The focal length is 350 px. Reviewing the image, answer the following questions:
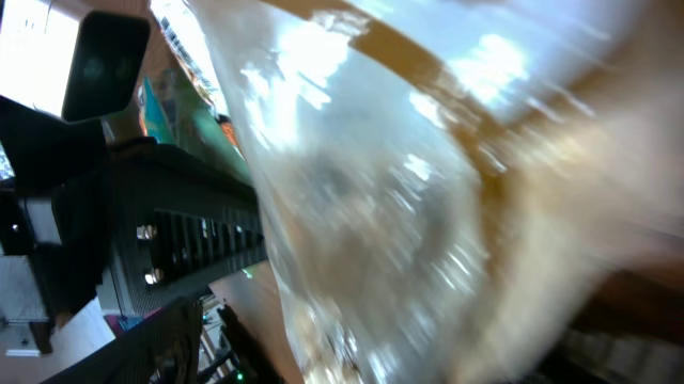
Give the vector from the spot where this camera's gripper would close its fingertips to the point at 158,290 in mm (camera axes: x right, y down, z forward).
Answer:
(-78, 9, 55)

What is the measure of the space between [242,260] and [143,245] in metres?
0.040

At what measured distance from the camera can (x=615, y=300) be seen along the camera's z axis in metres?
0.066

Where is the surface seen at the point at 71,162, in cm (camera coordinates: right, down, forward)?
(-10.6, -1.1, 13.6)

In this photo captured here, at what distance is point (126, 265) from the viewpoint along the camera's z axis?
5.57 inches

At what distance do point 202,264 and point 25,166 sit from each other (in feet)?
0.242

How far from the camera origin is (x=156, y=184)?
13.6 centimetres

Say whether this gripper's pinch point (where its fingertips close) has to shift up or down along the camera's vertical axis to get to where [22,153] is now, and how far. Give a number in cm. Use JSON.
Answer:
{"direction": "up", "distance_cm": 4.9}

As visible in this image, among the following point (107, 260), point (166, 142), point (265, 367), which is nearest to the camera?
point (107, 260)

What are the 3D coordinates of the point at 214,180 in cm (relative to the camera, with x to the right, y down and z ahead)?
(-5.5, -0.4, 15.2)

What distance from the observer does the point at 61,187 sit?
114 millimetres

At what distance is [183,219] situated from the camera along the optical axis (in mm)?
147

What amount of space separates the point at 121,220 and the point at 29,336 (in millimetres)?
49

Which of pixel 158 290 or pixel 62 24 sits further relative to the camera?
pixel 158 290

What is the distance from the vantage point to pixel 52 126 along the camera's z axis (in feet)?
0.437

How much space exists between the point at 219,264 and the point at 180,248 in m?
0.018

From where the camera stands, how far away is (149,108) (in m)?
0.233

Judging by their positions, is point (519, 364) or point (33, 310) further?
point (33, 310)

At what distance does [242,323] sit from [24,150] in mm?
373

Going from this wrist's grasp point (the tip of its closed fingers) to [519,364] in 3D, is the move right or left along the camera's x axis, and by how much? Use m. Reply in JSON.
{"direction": "right", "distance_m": 0.035}

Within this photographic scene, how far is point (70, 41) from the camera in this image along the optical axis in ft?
0.365

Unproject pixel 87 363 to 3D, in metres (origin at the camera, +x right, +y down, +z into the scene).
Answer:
(-0.044, 0.030, 0.060)

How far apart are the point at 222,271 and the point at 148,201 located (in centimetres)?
4.4

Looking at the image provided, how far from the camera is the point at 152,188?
0.444 ft

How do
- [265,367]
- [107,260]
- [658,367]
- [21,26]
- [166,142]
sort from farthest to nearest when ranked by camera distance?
[265,367]
[166,142]
[107,260]
[21,26]
[658,367]

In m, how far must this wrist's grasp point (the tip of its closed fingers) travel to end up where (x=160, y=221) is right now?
0.089

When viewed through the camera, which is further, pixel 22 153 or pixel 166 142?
pixel 166 142
